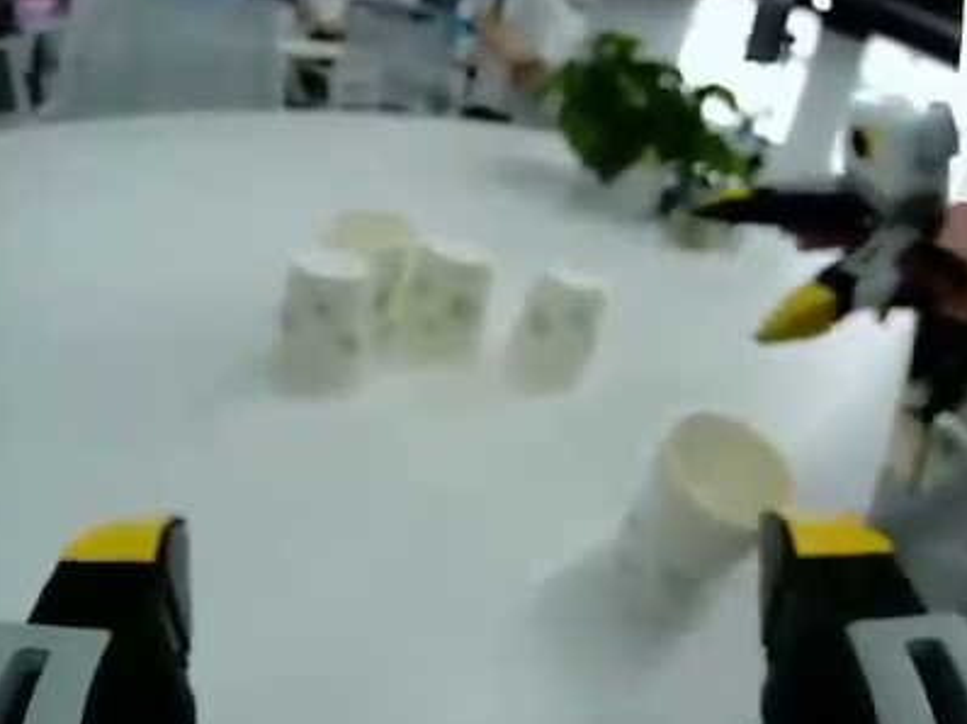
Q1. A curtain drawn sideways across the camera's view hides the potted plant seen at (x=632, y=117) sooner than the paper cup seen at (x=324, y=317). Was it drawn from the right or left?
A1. right

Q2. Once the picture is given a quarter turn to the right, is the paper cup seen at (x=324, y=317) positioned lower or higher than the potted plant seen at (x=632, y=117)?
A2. higher

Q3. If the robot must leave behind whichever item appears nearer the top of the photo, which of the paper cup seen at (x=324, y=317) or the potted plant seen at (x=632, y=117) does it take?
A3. the paper cup

